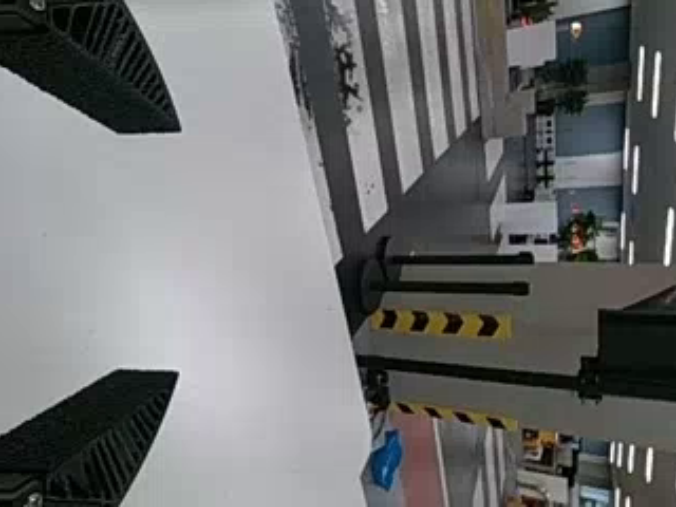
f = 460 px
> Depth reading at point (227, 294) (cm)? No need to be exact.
49 cm
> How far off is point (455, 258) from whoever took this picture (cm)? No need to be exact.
282 cm
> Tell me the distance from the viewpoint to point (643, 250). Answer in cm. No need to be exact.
989 cm
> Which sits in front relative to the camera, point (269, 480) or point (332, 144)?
Point (269, 480)
